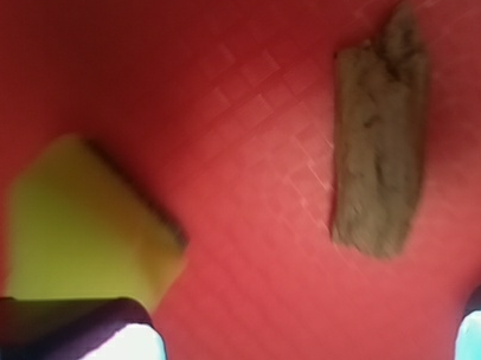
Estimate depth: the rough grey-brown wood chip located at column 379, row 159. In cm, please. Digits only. 9.4
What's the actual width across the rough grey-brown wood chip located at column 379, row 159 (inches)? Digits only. 0.9
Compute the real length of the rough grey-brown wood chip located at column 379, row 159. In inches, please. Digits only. 2.3
